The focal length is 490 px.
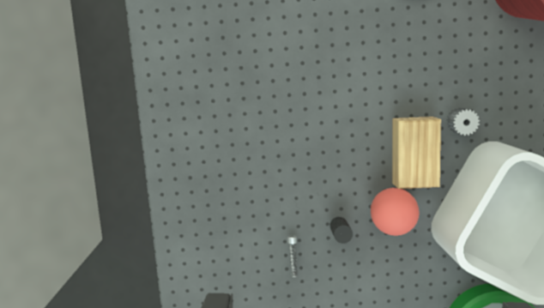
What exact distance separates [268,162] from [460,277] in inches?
8.72

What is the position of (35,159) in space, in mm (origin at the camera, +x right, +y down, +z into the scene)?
(-412, 9, 857)

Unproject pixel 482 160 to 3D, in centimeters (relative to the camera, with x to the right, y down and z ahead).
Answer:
(18.8, 0.6, 44.3)

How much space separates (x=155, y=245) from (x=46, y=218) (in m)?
0.505

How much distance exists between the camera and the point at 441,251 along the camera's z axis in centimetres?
48.6

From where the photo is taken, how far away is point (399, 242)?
483 millimetres

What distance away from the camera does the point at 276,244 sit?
0.479m

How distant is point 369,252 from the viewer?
1.588 ft

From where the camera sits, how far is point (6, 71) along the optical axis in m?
0.775

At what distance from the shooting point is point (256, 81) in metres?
0.449

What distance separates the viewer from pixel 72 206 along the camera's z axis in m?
1.008

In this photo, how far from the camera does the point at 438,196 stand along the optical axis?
47.6 centimetres

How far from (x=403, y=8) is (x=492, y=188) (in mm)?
175
